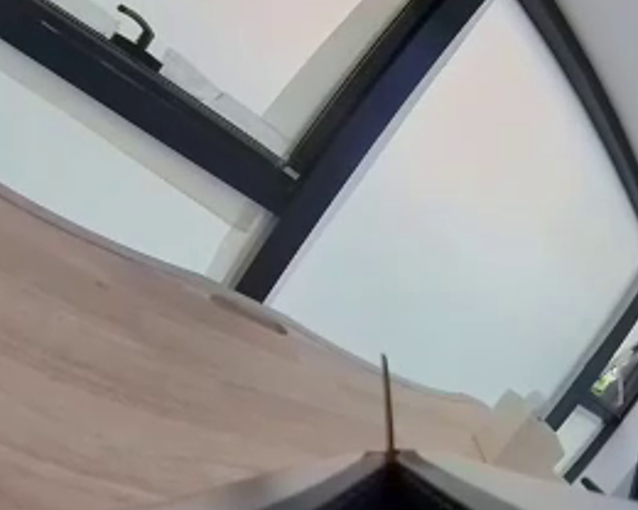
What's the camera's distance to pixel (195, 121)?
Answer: roughly 69.2 centimeters
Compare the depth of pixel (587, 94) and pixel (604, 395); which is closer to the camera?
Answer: pixel (587, 94)
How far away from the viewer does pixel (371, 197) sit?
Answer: roughly 90.3 centimeters
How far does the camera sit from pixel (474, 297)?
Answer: roughly 110.5 centimeters
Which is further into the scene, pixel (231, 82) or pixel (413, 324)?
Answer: pixel (413, 324)
